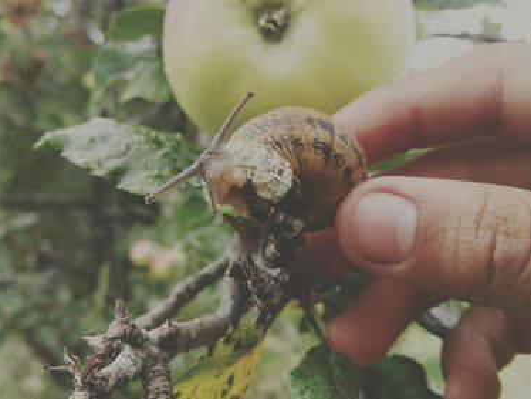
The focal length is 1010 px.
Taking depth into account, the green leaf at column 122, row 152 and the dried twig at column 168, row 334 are 8.3 centimetres apart.
